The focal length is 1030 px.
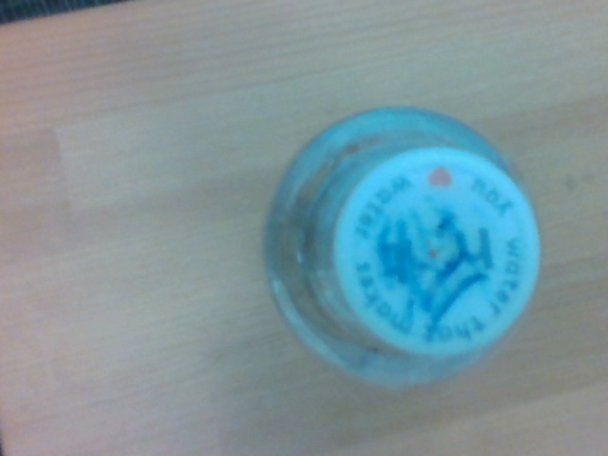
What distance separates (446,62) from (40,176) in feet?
0.584

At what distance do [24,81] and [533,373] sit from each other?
0.807 feet

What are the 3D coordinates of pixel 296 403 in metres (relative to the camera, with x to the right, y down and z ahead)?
(-0.003, 0.072, 0.437)

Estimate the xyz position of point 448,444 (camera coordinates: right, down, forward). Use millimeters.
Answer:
(60, 90, 439)

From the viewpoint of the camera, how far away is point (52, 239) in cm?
43.9

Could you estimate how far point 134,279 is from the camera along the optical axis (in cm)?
43.9

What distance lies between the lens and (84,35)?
0.443 m

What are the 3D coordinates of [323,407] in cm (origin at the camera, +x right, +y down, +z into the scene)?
(0.8, 7.4, 43.7)

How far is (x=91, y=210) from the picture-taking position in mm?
439

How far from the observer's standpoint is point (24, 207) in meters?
0.438

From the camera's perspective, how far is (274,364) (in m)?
0.438

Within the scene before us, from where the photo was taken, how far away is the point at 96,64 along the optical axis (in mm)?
442

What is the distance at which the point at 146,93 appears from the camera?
441 mm

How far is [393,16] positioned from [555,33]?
0.072 m

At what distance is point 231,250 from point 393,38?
4.52 inches

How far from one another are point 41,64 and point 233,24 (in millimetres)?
81

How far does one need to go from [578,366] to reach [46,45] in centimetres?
26.2

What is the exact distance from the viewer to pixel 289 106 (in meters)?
0.442
